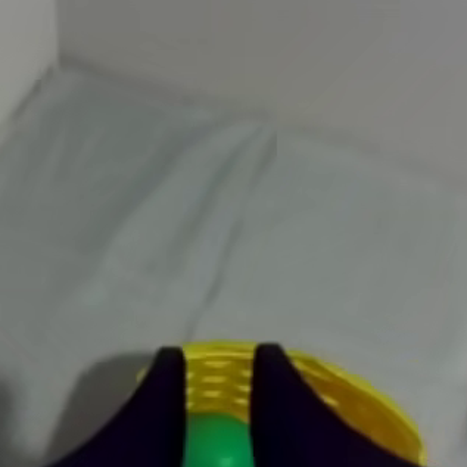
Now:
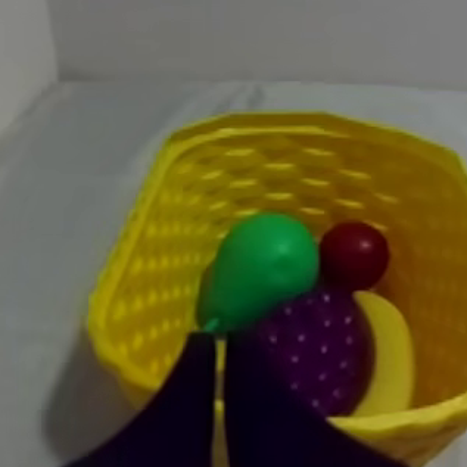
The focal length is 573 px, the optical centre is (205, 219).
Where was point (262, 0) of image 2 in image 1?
[302, 51]
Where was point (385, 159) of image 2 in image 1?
[367, 401]
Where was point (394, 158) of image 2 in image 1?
[375, 406]
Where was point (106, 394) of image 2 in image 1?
out of view
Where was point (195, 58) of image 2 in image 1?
[210, 82]
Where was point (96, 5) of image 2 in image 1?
out of view
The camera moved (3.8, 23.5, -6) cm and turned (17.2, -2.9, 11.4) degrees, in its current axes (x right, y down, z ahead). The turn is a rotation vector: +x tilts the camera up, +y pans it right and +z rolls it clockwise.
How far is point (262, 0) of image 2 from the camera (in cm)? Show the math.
In image 1: (302, 51)
Lens distortion: too large to triangulate
Depth ~ 62.4 cm
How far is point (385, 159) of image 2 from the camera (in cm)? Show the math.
In image 1: (367, 401)
Lens distortion: too large to triangulate
Depth ~ 36.3 cm
